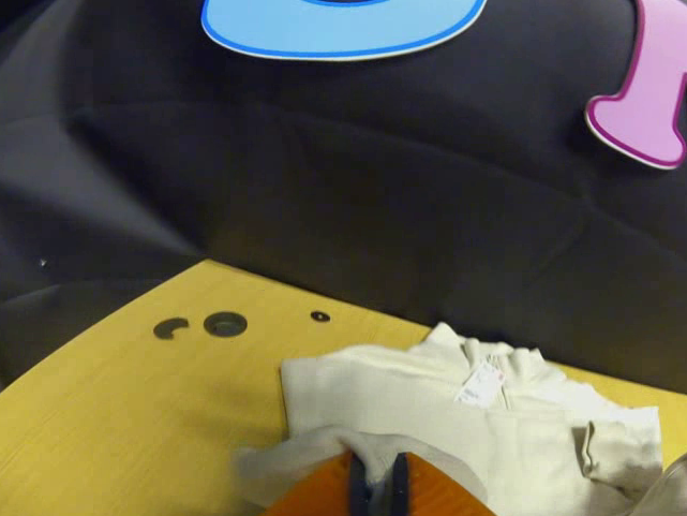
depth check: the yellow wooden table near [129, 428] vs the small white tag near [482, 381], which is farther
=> the small white tag
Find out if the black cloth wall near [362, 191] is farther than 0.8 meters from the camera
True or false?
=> false
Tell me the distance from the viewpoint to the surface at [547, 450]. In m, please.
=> 0.223 meters
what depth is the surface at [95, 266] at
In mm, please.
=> 481 millimeters
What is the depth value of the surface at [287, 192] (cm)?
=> 37.4 centimeters
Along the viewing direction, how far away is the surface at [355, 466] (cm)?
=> 11.0 centimeters
